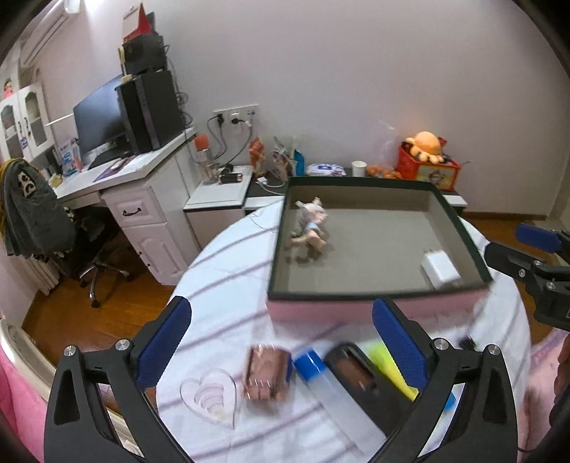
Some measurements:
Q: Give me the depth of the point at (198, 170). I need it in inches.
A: about 43.7 inches
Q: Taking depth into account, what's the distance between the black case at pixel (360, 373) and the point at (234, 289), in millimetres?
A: about 184 millimetres
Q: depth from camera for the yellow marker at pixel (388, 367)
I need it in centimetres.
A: about 17.1 centimetres
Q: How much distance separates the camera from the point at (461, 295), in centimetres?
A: about 18.0 centimetres
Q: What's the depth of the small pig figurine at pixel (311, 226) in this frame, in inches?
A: about 11.3 inches
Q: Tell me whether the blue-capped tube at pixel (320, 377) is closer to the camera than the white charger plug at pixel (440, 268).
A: yep
